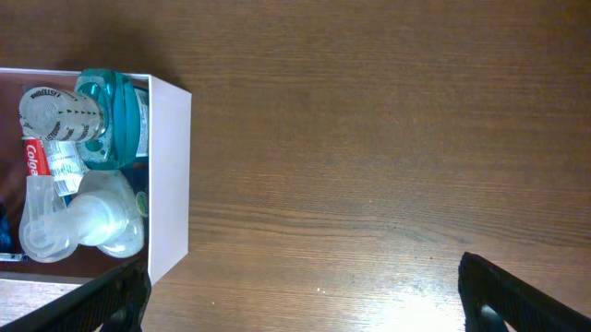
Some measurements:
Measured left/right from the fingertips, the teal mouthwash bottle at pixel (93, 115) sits 14 centimetres left.
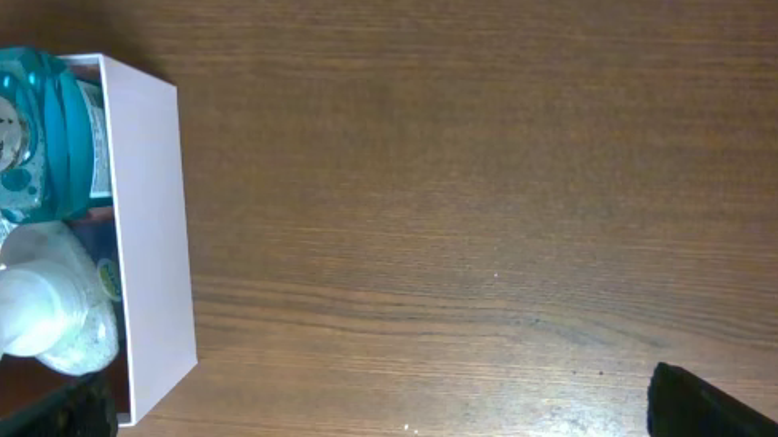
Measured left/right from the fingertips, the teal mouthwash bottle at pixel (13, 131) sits 14 centimetres left.
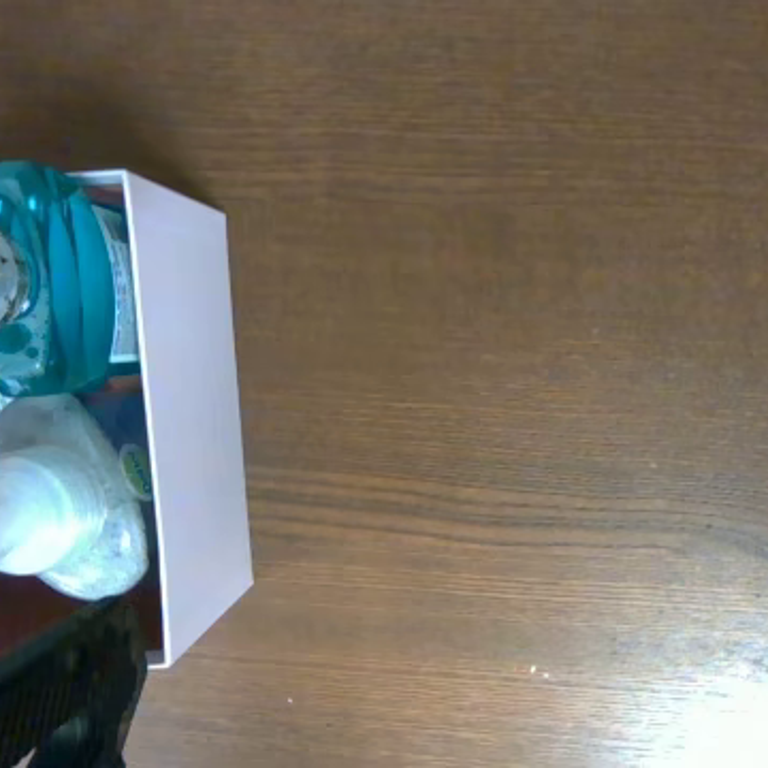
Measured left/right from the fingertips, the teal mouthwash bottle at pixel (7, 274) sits 14 centimetres left.
